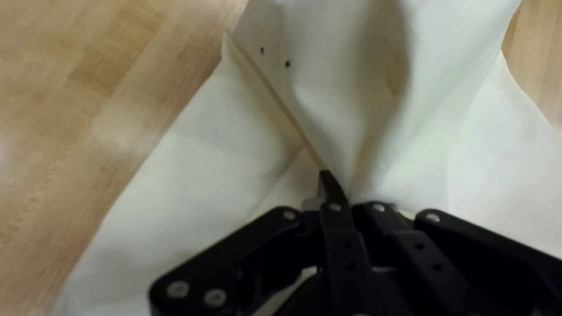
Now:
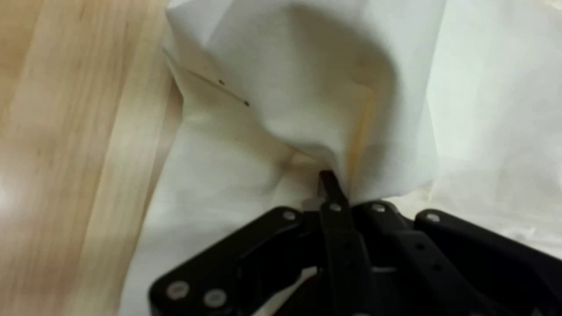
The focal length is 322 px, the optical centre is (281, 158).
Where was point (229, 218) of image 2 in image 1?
hidden
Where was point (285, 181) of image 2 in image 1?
moved
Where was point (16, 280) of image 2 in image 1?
[44, 286]
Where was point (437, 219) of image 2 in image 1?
on the gripper
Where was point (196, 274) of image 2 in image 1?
on the gripper
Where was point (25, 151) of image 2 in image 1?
[94, 165]
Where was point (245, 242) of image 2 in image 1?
on the gripper
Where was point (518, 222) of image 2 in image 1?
out of view
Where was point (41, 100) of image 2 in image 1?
[124, 122]
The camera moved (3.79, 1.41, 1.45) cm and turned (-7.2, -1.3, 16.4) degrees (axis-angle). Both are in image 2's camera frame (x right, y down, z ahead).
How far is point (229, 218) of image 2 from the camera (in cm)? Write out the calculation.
Match in image 1: hidden, so can't triangulate
Depth: about 19.2 cm
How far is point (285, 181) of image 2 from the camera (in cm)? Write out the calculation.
Match in image 1: it moved, so can't triangulate
Depth: about 19.6 cm
